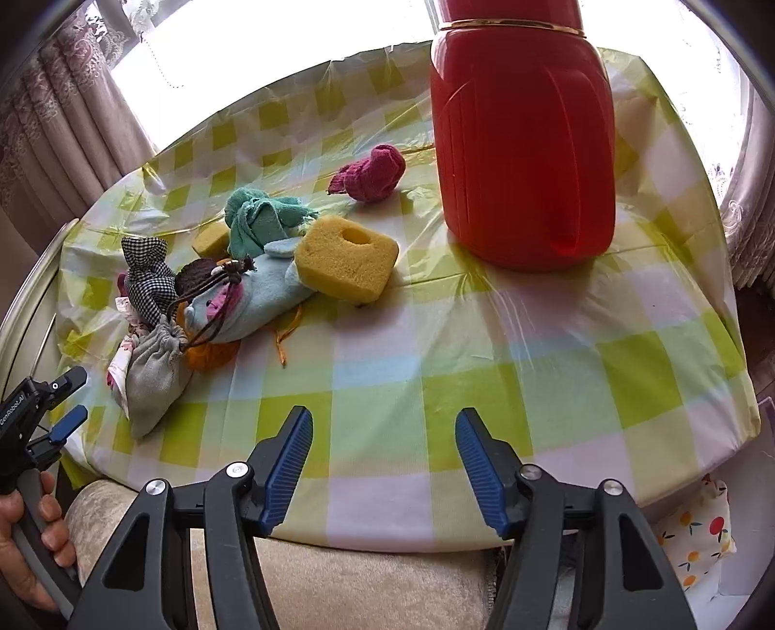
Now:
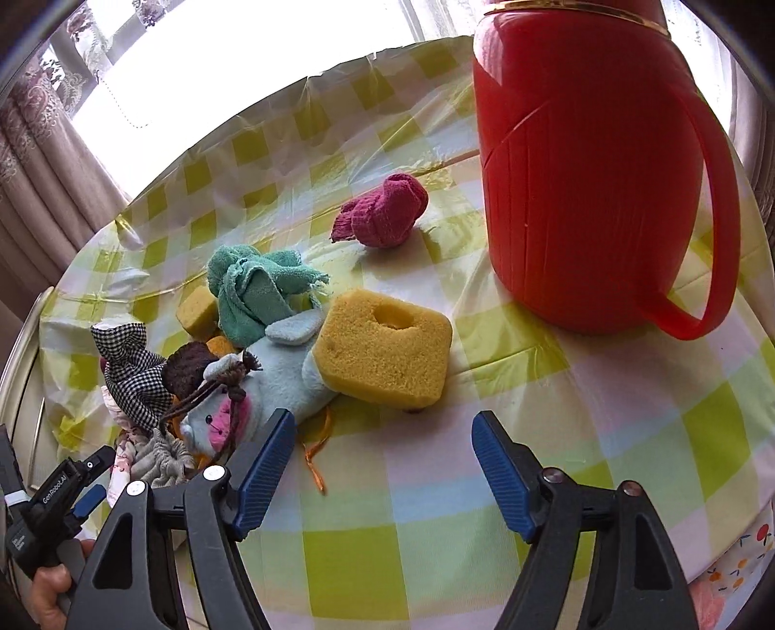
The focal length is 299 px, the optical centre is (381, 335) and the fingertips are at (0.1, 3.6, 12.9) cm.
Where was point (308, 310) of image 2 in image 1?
[300, 236]
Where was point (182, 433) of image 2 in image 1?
[185, 314]
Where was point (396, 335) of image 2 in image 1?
[355, 247]
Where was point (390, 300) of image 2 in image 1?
[356, 226]
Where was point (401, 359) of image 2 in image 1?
[355, 262]
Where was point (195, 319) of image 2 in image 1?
[209, 246]
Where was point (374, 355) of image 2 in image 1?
[336, 257]
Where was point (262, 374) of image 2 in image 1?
[256, 275]
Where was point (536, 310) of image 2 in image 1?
[472, 249]
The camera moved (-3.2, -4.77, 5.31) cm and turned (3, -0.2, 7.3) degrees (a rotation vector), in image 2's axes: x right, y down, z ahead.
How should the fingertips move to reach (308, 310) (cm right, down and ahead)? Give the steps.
Match in image 1: (300, 236)
Lens distortion: too large to triangulate
Estimated depth ≈ 20.0 cm
Right of the camera = (x - centre x) × depth / focal length = (308 - 381) × 20.0 / 299 = -4.9 cm
Down from the camera = (y - centre y) × depth / focal length = (310 - 335) × 20.0 / 299 = -1.7 cm
From the fingertips = (right, down, depth) - fingertips = (-4.9, -1.7, 20.0) - (0.1, 3.6, 12.9) = (-5.0, -5.3, 7.1) cm
Between the fingers? no
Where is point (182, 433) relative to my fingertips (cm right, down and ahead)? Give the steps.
Match in image 1: (185, 314)
Lens distortion: too large to triangulate
Estimated depth ≈ 14.7 cm
Right of the camera ≈ -12.3 cm
Down from the camera ≈ 6.1 cm
From the fingertips = (right, down, depth) - fingertips = (-12.3, 6.1, 14.7) - (0.1, 3.6, 12.9) = (-12.4, 2.5, 1.8) cm
Between the fingers? no
